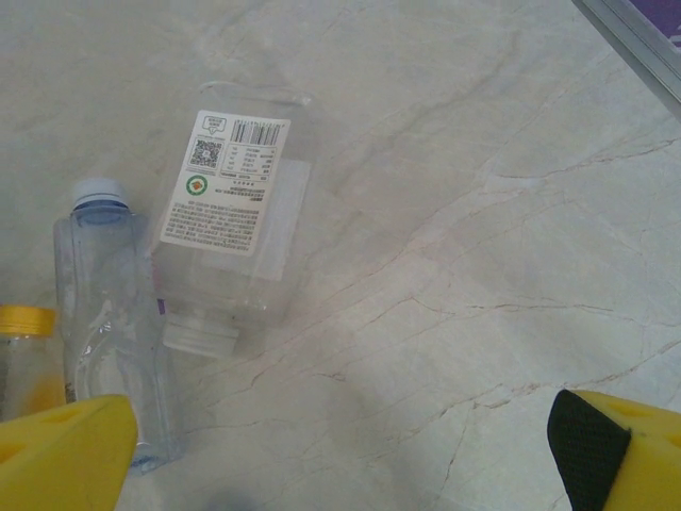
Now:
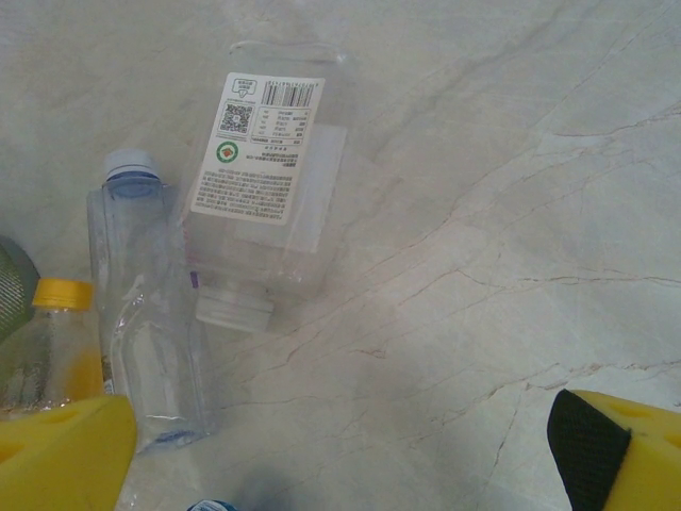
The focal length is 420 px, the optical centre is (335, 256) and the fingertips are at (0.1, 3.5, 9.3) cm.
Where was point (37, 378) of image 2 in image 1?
out of view
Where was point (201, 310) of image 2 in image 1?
[168, 336]
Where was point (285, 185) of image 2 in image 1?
[252, 219]
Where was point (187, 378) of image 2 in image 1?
[152, 403]
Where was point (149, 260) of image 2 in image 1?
[116, 287]
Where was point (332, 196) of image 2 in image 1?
[296, 228]
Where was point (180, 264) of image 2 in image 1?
[147, 291]
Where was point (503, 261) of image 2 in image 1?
[453, 290]
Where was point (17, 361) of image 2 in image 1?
out of view
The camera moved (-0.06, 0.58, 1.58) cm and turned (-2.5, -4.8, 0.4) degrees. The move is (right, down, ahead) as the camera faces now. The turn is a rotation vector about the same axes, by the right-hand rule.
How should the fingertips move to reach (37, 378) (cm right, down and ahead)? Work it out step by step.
In image 1: out of view, so can't triangulate
Depth by eye ≈ 23.8 cm
Right of the camera ≈ -17.1 cm
Down from the camera ≈ 7.0 cm
From the fingertips = (right, down, depth) - fingertips = (-17.1, 7.0, 23.8) - (0.1, 3.5, 9.3) = (-17.2, 3.5, 14.5) cm
Between the fingers? no
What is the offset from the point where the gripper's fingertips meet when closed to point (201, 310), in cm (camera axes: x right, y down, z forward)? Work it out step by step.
In image 1: (168, 336)
Lens distortion: small
With the camera's turn undone = (168, 336) rotated by (2.5, 4.8, -0.4) degrees = (209, 316)
Shift in x = 209 - 201 = 8 px, too small to triangulate
Depth by eye ≈ 22.6 cm
Right of the camera = (x - centre x) · depth / focal length = (201 - 335) · 22.6 / 420 = -7.2 cm
Down from the camera = (y - centre y) · depth / focal length = (310 - 256) · 22.6 / 420 = 2.9 cm
From the fingertips = (right, down, depth) - fingertips = (-7.2, 2.9, 22.6) - (0.1, 3.5, 9.3) = (-7.3, -0.6, 13.3) cm
Between the fingers? no
